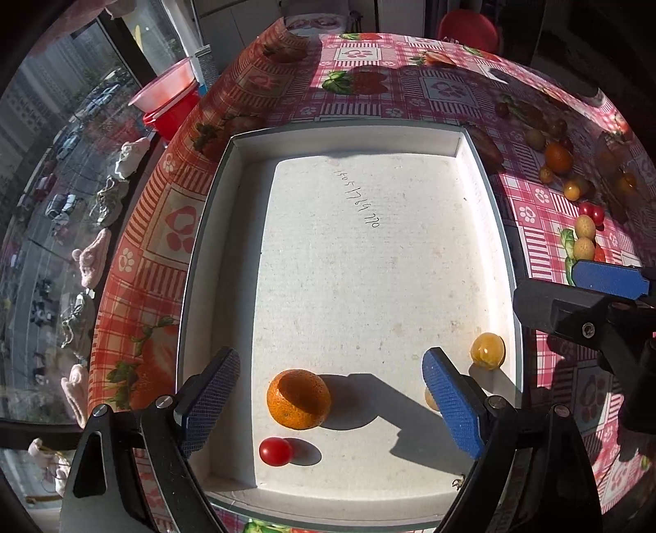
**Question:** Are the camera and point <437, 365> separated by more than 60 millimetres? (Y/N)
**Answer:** Y

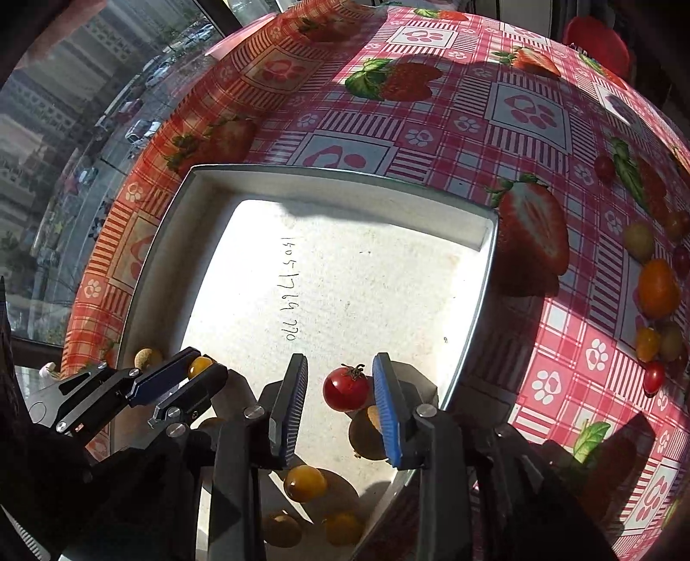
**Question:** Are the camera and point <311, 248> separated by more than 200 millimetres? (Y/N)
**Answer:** N

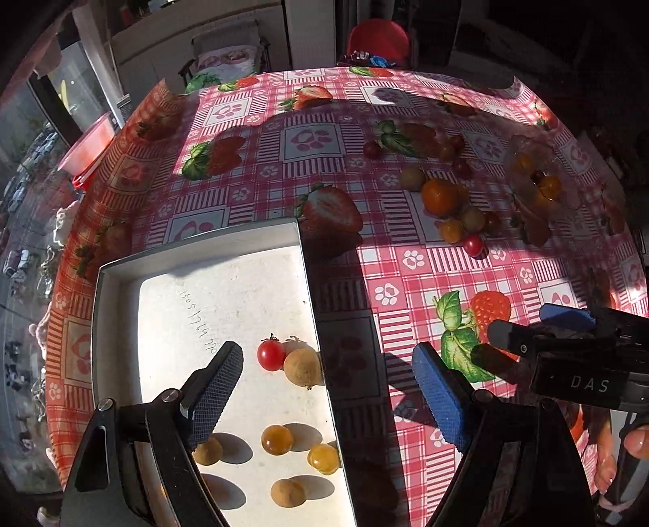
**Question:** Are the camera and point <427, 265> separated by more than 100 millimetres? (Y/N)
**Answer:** Y

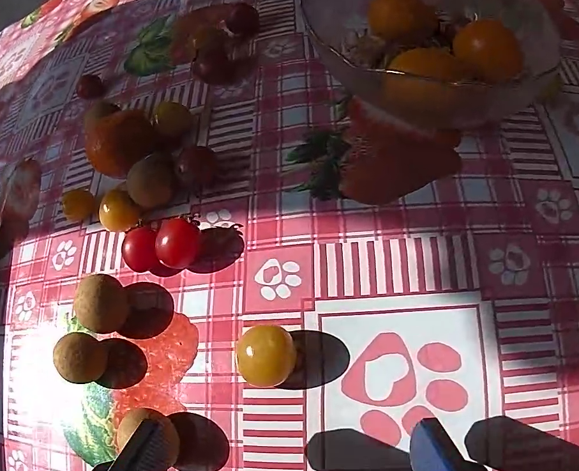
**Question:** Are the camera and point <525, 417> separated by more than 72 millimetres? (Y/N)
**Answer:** Y

